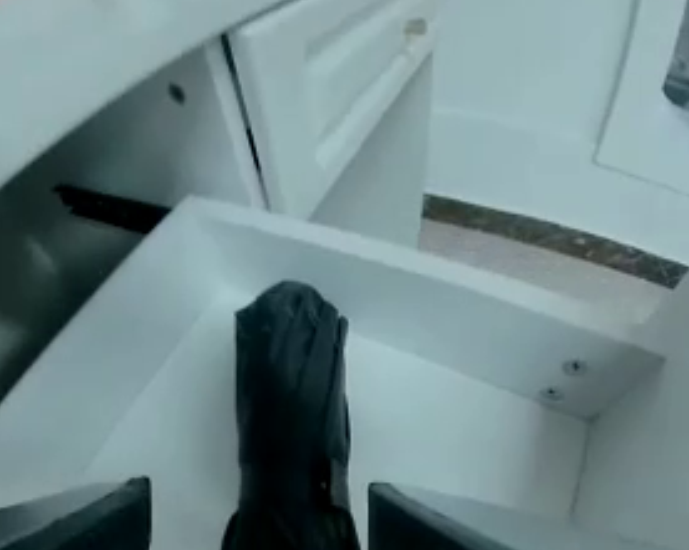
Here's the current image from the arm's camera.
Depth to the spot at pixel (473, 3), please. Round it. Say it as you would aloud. seventy-two centimetres
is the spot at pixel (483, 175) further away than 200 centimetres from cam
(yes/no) no
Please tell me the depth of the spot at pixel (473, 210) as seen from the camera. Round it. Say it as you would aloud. one hundred nine centimetres
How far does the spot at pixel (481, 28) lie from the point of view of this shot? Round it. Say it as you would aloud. seventy-five centimetres
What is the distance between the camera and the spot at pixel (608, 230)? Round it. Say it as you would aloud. ninety-eight centimetres
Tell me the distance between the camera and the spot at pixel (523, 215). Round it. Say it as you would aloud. one hundred five centimetres
